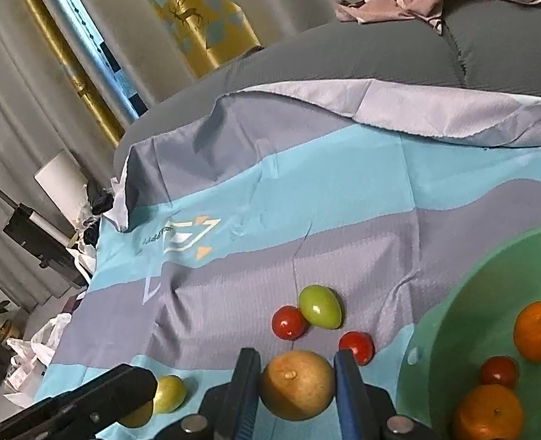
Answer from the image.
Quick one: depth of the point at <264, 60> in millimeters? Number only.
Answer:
602
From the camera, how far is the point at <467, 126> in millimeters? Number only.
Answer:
393
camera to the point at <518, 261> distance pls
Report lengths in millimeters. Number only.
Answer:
174
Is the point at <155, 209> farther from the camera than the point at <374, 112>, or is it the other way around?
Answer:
point at <155, 209>
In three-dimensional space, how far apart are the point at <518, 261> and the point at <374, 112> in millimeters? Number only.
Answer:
375
